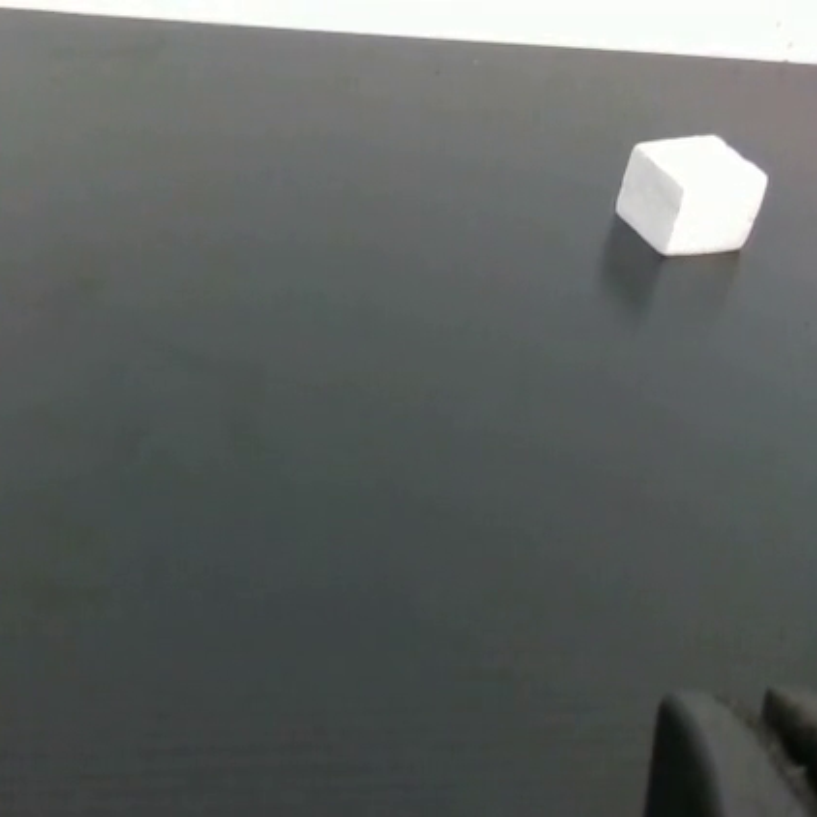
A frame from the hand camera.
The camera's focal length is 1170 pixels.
Measure the width of the white cube from the image. Report lengths in mm.
Answer:
49 mm
What depth would a depth sensor at the camera report for the white cube (mm)?
Answer:
399 mm
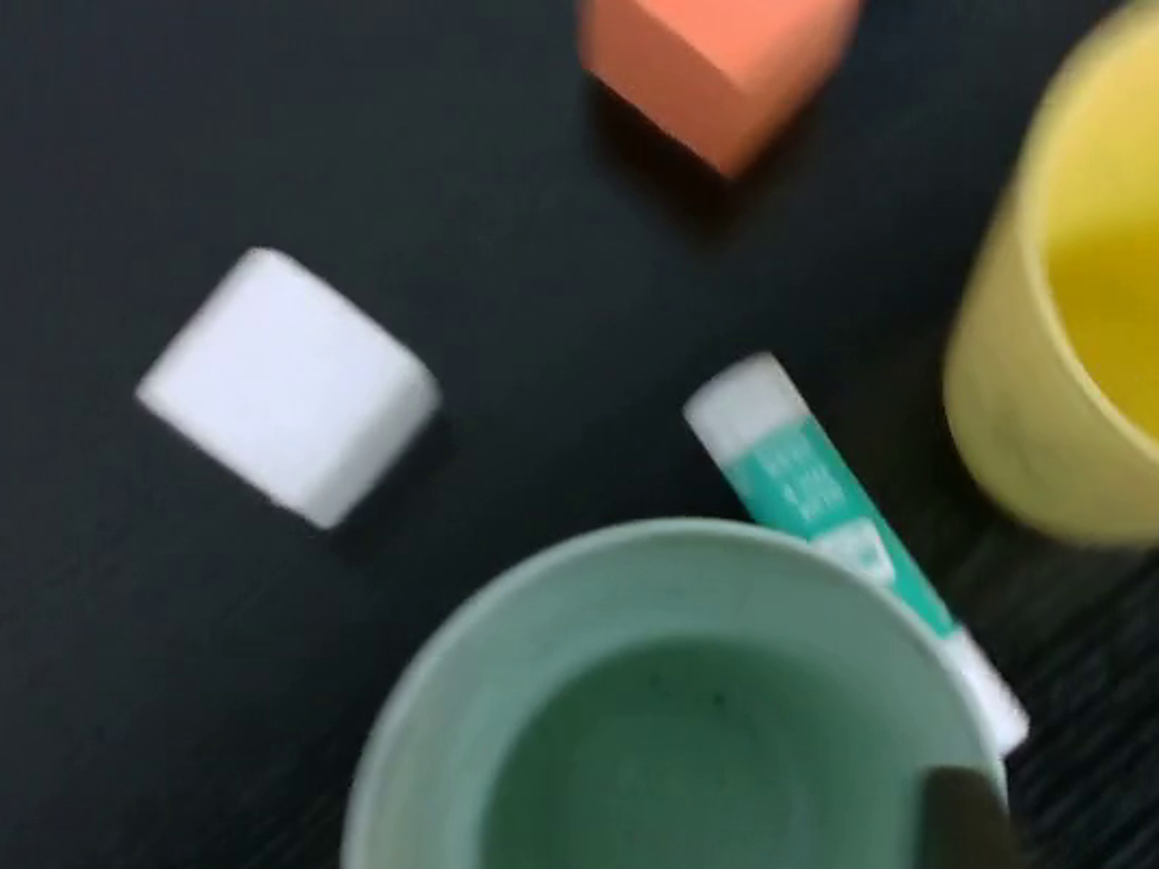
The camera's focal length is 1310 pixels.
Measure the width of the white block from the image. Report lengths in mm.
Answer:
45 mm
What depth would a depth sensor at the camera report for the green cup (mm)?
Answer:
222 mm
